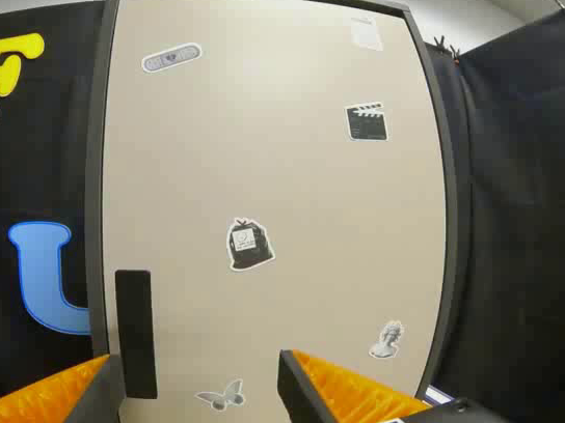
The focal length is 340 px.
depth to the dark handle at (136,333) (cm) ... 26.5
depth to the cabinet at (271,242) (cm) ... 29.6
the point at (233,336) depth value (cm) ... 28.5
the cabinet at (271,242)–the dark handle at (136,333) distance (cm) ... 15.4
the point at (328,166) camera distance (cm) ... 31.1
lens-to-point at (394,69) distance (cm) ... 33.5
